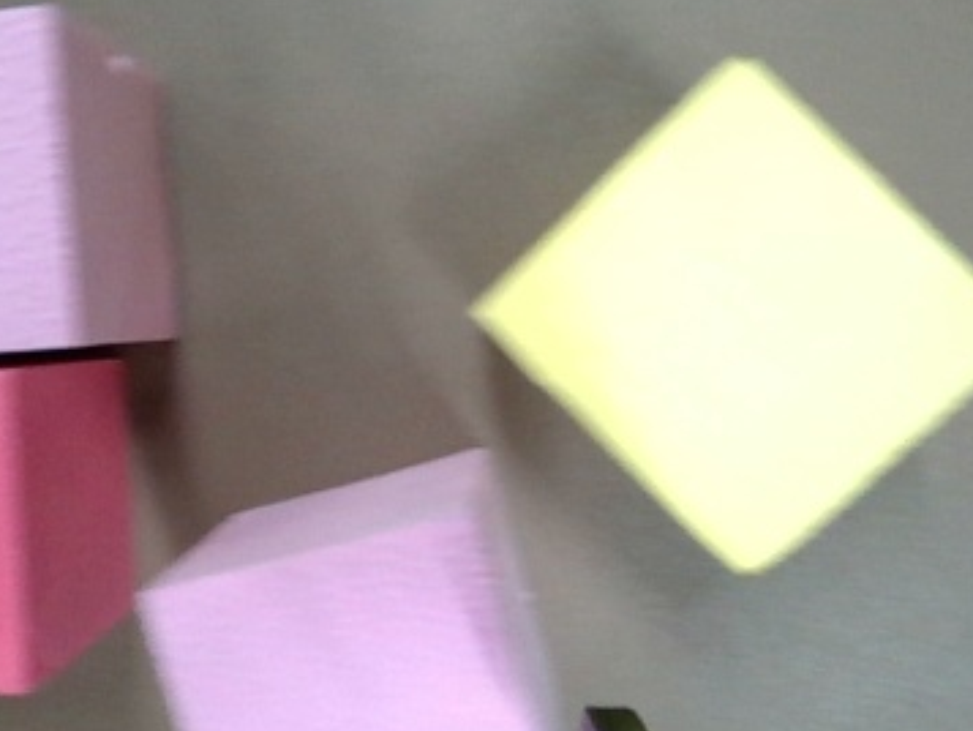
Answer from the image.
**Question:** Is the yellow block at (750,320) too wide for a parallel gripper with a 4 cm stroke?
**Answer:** Yes.

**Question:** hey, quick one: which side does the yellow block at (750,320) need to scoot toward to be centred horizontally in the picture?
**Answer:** Left.

